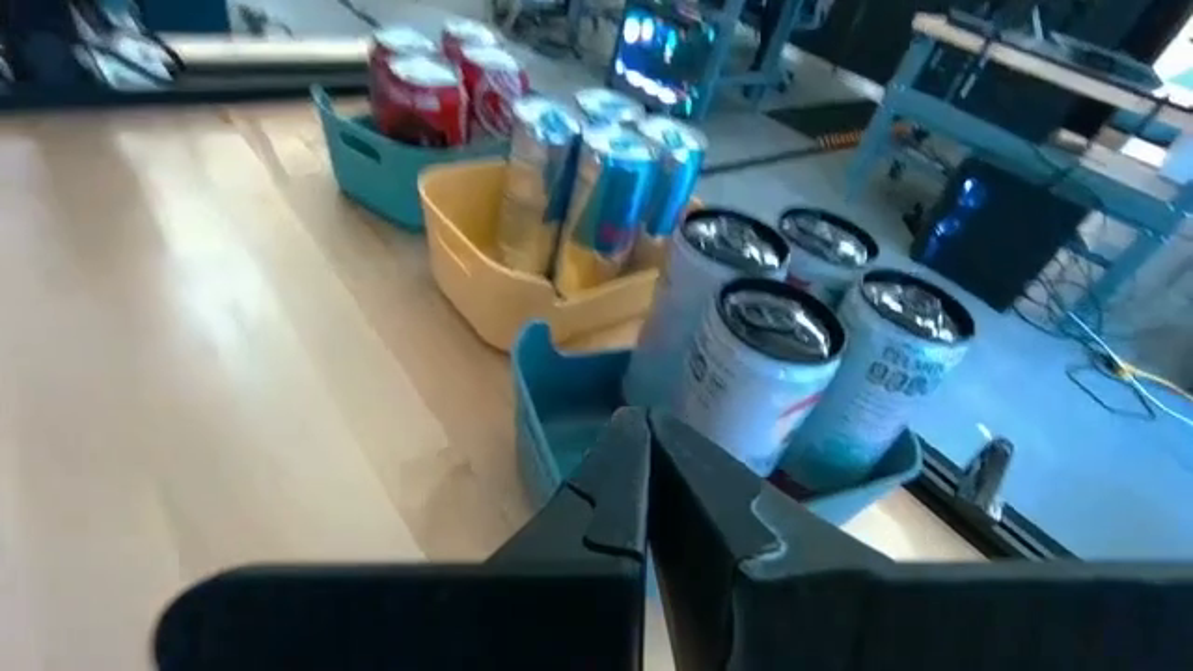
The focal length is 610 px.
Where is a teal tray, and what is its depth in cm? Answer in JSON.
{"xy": [379, 164], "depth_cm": 47.3}
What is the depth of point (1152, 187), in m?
2.314
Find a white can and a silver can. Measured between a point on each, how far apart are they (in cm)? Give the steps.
White can: at (727, 245), depth ≈ 28.7 cm
Silver can: at (765, 353), depth ≈ 23.8 cm
Difference across the image ≈ 5.0 cm
Depth difference = 28.7 - 23.8 = 4.9 cm
Straight-line distance = √(difference across the image² + depth difference²) = √(5.0² + 4.9²) = 7.0 cm
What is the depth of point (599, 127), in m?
0.416
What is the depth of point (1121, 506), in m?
1.705
